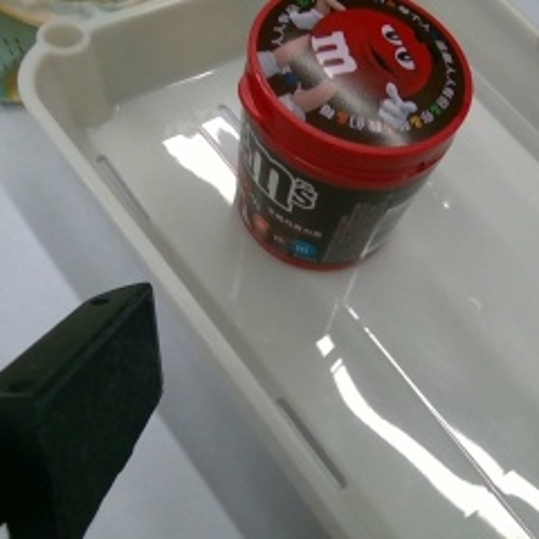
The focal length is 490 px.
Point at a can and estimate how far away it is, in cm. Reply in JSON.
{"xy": [353, 86], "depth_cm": 12.8}
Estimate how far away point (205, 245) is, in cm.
18.6
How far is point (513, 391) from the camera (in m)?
0.188
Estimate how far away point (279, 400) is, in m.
0.169
